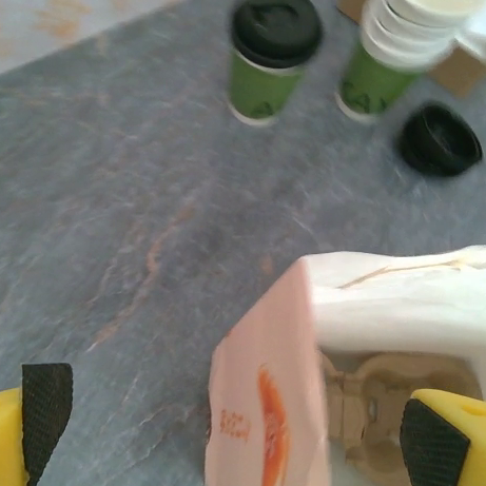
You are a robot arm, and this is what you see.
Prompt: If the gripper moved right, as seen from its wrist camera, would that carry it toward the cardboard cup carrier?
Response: yes

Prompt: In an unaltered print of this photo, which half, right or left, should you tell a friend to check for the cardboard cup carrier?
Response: right

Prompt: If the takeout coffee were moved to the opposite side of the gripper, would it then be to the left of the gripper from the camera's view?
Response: yes

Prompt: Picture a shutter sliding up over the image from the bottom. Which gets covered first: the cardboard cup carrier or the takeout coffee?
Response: the cardboard cup carrier

